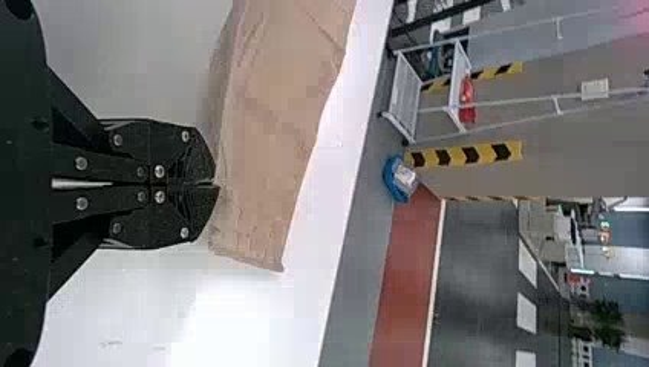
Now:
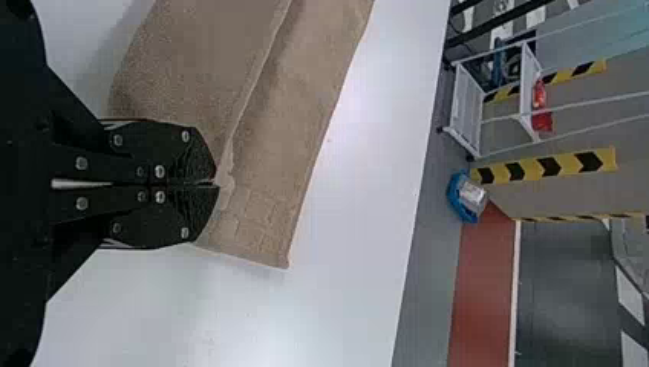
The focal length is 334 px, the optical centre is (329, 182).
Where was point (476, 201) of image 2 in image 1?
[408, 182]
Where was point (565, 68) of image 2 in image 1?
[490, 67]
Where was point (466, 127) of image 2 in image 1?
[403, 114]
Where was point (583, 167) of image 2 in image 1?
[497, 156]
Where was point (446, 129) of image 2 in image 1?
[385, 114]
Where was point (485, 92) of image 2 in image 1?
[423, 81]
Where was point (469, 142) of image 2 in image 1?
[405, 128]
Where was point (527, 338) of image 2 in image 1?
[443, 302]
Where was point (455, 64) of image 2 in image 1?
[396, 54]
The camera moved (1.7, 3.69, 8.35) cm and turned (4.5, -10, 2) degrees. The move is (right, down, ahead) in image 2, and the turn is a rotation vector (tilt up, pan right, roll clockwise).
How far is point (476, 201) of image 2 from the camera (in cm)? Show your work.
In image 1: (408, 182)
Lens distortion: small
Corrected for the turn = (408, 182) rotated by (-4.5, 10, -2) degrees = (474, 205)
Shift in y = 205 - 201 = 4 px, too small to triangulate
Depth ≈ 206.9 cm
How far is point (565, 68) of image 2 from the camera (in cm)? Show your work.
In image 1: (490, 67)
Lens distortion: small
Corrected for the turn = (490, 67) rotated by (-4.5, 10, -2) degrees = (560, 78)
Shift in y = 78 - 68 = 10 px
Pixels from centre = 78 - 182 = -104 px
Depth = (focal length · move down - pixels from centre · move ahead) / shift = (334 · 3.69 - (-104) · 8.35) / 10 = (1232.46 - (-868.4)) / 10 = 2100.86 / 10 = 210.1 cm
